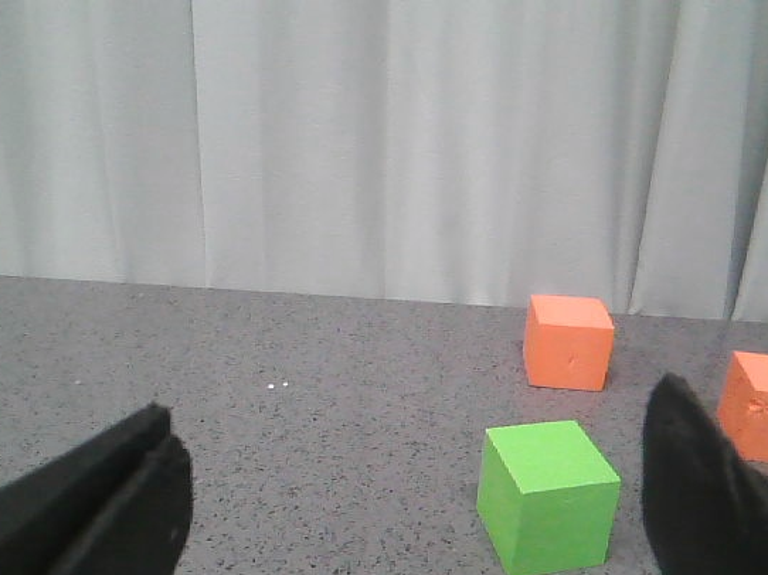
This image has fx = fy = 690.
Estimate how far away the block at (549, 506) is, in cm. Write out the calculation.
Actual size ~ 8.4 cm
Edges: (541, 424), (557, 572)
Size in the image = sqrt((557 - 541)**2 + (572 - 424)**2) = 149 px
Depth = focal length * actual size / size in the image = 690 * 8.4 / 149 = 38.9 cm
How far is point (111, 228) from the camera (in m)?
0.700
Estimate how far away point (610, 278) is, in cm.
72.3
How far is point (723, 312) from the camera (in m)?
0.735
